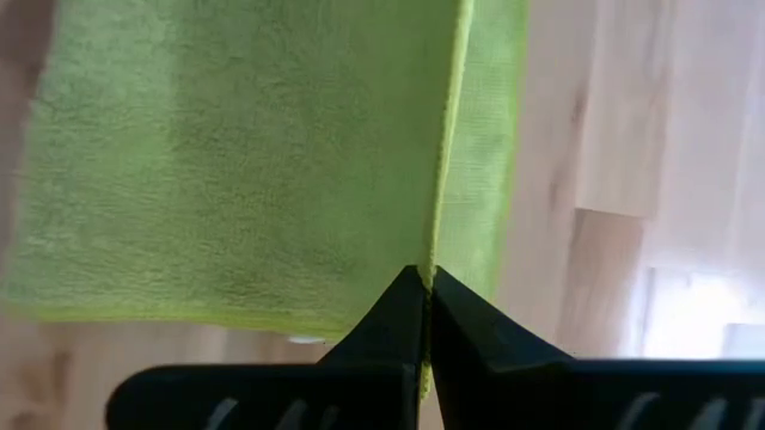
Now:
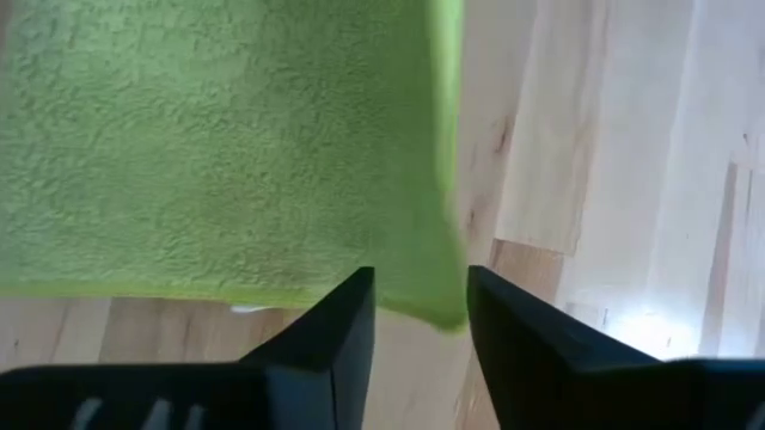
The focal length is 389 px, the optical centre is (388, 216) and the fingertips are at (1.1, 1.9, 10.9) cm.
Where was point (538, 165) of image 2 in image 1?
[614, 131]
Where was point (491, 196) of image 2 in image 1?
[570, 166]
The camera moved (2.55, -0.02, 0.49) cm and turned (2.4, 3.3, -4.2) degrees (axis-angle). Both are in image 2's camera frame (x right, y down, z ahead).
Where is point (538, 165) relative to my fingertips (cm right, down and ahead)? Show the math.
Match in image 1: (614, 131)
Lens distortion: small
Without the rotation = (614, 131) rotated by (-2.4, -3.3, 4.2) degrees = (588, 166)
Disparity in x = 588 - 538 = 50 px
Pixels from centre = 588 - 388 = 200 px
Depth = (focal length × move right - pixels from centre × move ahead) / disparity = (389 × 2.55 - 200 × 0.49) / 50 = (991.95 - 98) / 50 = 893.95 / 50 = 17.9 cm
Right of the camera = (x - centre x) × depth / focal length = (538 - 388) × 17.9 / 389 = 6.9 cm
Down from the camera = (y - centre y) × depth / focal length = (165 - 216) × 17.9 / 389 = -2.3 cm
From the fingertips = (right, down, depth) - fingertips = (6.9, -2.3, 17.9) - (1.1, 1.9, 10.9) = (5.8, -4.2, 7.0) cm
Between the fingers? no
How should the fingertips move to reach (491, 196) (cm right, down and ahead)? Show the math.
Match in image 1: (570, 166)
Lens distortion: small
Without the rotation = (570, 166) rotated by (-2.4, -3.3, 4.2) degrees = (545, 196)
Disparity in x = 545 - 491 = 54 px
Pixels from centre = 545 - 388 = 157 px
Depth = (focal length × move right - pixels from centre × move ahead) / disparity = (389 × 2.55 - 157 × 0.49) / 54 = (991.95 - 76.93) / 54 = 915.02 / 54 = 16.9 cm
Right of the camera = (x - centre x) × depth / focal length = (491 - 388) × 16.9 / 389 = 4.5 cm
Down from the camera = (y - centre y) × depth / focal length = (196 - 216) × 16.9 / 389 = -0.9 cm
From the fingertips = (right, down, depth) - fingertips = (4.5, -0.9, 16.9) - (1.1, 1.9, 10.9) = (3.4, -2.8, 6.0) cm
Between the fingers? no
